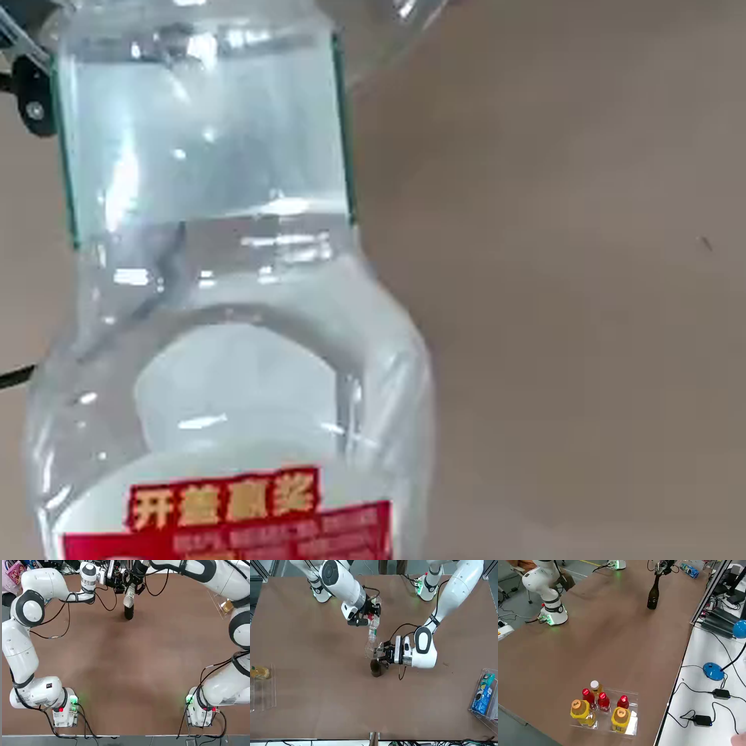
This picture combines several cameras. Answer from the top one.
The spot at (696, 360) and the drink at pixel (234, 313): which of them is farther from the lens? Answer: The spot at (696, 360), by depth.
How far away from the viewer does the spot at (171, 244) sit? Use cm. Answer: About 10.1 centimeters.
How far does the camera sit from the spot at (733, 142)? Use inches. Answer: I'd say 18.4 inches.
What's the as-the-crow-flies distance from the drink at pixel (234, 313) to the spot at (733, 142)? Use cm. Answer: ~43.8 centimeters
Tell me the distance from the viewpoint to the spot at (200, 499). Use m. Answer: That's 0.090 meters.
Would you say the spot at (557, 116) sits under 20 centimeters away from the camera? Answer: No
